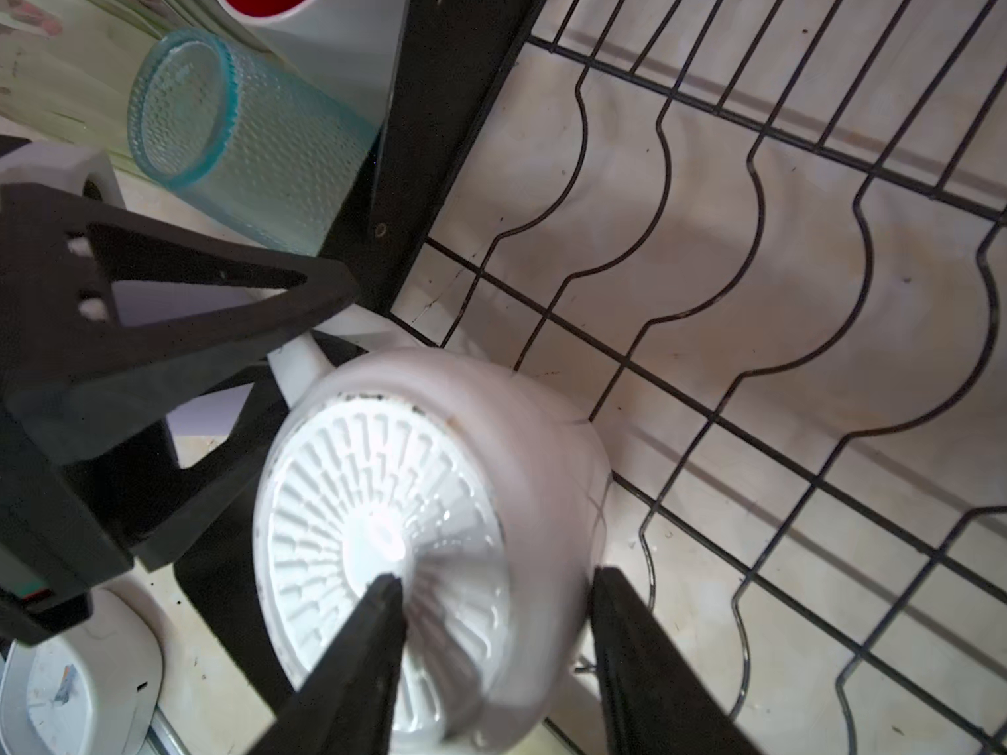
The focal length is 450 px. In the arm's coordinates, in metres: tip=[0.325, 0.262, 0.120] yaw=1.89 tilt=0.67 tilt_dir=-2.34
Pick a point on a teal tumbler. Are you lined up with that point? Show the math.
Teal tumbler: at (245, 153)
Spot straight below the gripper: (494, 612)
Offset right in the picture ≈ -0.102 m
Offset up in the picture ≈ 0.127 m
Picture right, in the arm's axes = (cos(yaw), sin(yaw)) = (cos(1.89), sin(1.89)) = (-0.314, 0.949)
Picture up, in the arm's axes = (-sin(yaw), cos(yaw)) = (-0.949, -0.314)
Move = offset right * picture right + offset up * picture up = -0.102 * (-0.314, 0.949) + 0.127 * (-0.949, -0.314) = (-0.088, -0.137) m
Target = tip + move = (0.325, 0.262) + (-0.088, -0.137) = (0.237, 0.125) m
Distance to move = sqrt((-0.088)^2 + (-0.137)^2) = 0.163 m
Lined up (within 0.02 m)? 0.163 >= 0.02, so no
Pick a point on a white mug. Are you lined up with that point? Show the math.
White mug: at (384, 517)
Spot straight below the gripper: (494, 612)
Offset right in the picture ≈ -0.022 m
Offset up in the picture ≈ 0.019 m
Picture right, in the arm's axes = (cos(yaw), sin(yaw)) = (cos(1.89), sin(1.89)) = (-0.314, 0.949)
Picture up, in the arm's axes = (-sin(yaw), cos(yaw)) = (-0.949, -0.314)
Move = offset right * picture right + offset up * picture up = -0.022 * (-0.314, 0.949) + 0.019 * (-0.949, -0.314) = (-0.011, -0.027) m
Target = tip + move = (0.325, 0.262) + (-0.011, -0.027) = (0.314, 0.235) m
Distance to move = sqrt((-0.011)^2 + (-0.027)^2) = 0.029 m
Lined up (within 0.02 m)? 0.029 >= 0.02, so no
